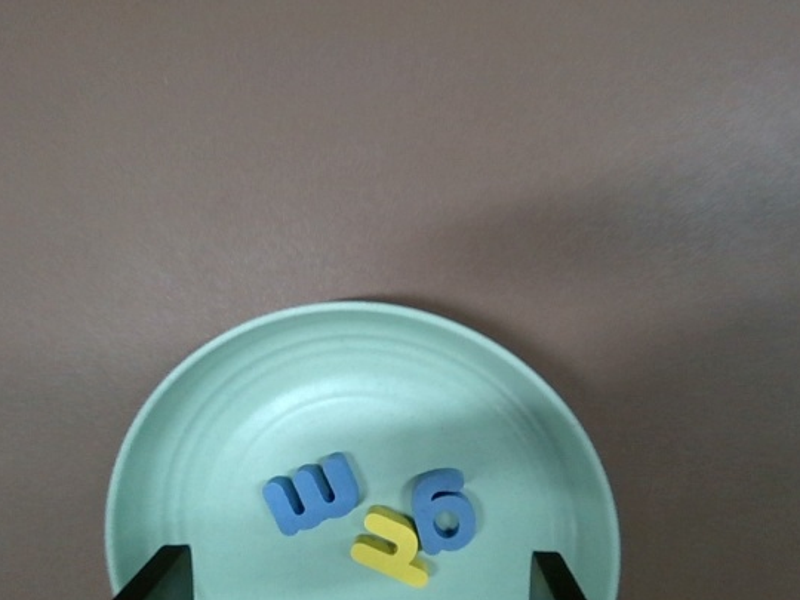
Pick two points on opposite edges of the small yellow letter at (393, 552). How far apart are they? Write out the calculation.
Real size ≈ 2.5 cm
Edge pixels: (385, 573), (409, 519)
Size in pixels = √((409 − 385)² + (573 − 519)²) = 59 px
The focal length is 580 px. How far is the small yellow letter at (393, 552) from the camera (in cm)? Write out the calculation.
Distance = focal length × real size / size in pixels = 580 × 2.5 / 59 = 24.6 cm
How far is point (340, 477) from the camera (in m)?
0.234
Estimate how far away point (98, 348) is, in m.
0.245
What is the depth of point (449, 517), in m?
0.234
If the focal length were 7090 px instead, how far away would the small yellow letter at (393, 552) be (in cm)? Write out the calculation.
Distance = focal length × real size / size in pixels = 7090 × 2.5 / 59 = 300.4 cm
